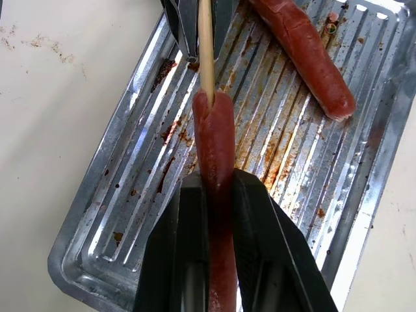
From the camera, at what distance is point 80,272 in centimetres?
12.8

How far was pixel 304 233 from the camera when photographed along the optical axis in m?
0.14

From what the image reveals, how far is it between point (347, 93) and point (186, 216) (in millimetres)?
116

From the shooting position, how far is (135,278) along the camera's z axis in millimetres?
132

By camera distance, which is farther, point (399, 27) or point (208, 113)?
point (399, 27)

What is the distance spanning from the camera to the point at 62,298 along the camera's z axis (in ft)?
0.43

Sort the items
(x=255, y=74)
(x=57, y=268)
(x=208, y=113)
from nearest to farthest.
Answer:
(x=208, y=113) < (x=57, y=268) < (x=255, y=74)

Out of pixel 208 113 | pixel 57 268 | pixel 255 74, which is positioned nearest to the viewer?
pixel 208 113

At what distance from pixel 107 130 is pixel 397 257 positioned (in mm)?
172

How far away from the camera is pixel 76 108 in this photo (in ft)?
0.47

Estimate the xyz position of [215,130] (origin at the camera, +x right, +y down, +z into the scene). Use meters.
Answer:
(0.004, -0.008, 0.083)

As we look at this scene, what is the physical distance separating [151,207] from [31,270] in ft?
0.22

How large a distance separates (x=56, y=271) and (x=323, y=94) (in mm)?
163

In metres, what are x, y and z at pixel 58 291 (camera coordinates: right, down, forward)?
(-0.074, 0.069, 0.130)

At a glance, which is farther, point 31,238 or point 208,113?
point 31,238

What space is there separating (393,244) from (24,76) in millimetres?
229

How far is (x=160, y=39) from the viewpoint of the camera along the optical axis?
0.14 meters

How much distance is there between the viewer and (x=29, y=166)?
0.14 m

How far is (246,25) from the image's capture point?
5.96 inches

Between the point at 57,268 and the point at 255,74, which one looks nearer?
the point at 57,268

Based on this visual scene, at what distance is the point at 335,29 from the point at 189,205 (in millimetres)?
148

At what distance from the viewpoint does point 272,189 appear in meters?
0.14

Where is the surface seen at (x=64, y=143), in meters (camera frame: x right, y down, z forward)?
(-0.076, -0.006, 0.139)
